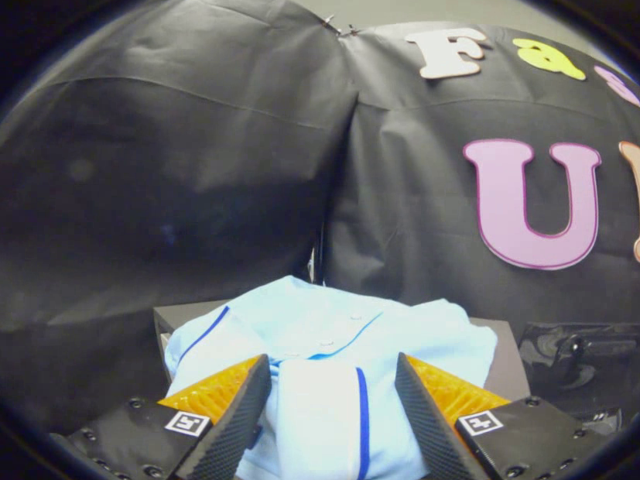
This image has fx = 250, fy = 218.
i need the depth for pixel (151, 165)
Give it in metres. About 0.278 m
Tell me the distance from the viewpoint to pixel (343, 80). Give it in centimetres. About 50.6 cm
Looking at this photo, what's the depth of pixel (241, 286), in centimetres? About 42.4 cm
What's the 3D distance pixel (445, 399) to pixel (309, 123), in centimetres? About 50.2 cm
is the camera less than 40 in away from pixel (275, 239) Yes
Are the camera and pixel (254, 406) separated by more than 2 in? Yes
